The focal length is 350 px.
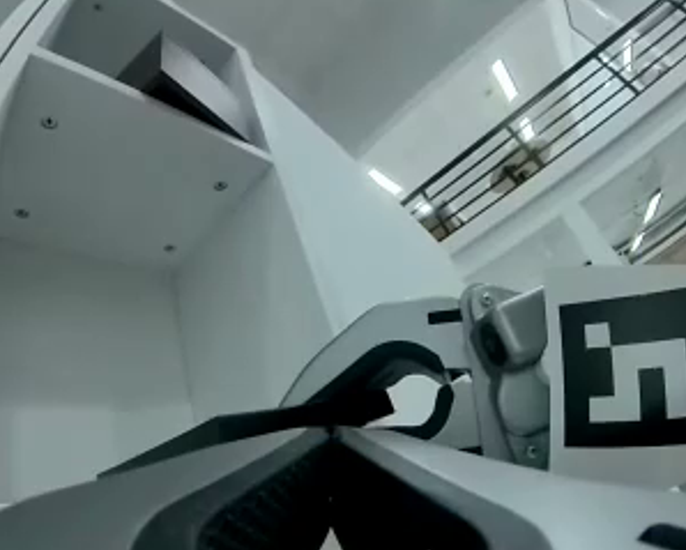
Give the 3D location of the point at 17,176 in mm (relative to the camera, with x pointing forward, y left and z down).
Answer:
(253, 315, -94)

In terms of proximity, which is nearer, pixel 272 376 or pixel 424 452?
pixel 424 452

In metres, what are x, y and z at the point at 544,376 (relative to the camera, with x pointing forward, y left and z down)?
(0.137, -0.087, 0.044)

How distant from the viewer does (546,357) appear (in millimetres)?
138

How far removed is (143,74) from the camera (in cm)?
26.9

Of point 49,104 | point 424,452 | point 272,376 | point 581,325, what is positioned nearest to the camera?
point 424,452

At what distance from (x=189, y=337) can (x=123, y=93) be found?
309 millimetres

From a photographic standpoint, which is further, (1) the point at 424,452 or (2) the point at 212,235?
(2) the point at 212,235

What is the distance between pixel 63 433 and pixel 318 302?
0.299 m

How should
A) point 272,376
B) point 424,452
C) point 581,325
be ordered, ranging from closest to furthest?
point 424,452 < point 581,325 < point 272,376

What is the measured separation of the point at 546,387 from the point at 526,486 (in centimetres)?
8.8

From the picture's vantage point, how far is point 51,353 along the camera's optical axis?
0.308 metres

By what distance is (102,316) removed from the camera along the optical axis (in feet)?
1.231

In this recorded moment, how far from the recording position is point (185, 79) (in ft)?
0.955

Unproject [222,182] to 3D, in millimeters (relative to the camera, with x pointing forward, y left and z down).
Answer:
(382, 140, -107)

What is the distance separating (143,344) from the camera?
405mm

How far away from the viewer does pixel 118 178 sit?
316 mm

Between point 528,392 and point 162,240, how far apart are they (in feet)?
1.432

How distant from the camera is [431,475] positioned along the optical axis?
0.075 metres

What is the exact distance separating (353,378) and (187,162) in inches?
11.50

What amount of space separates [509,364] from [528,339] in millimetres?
14

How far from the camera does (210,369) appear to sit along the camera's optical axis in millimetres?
401

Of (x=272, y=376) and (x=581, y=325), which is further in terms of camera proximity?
(x=272, y=376)
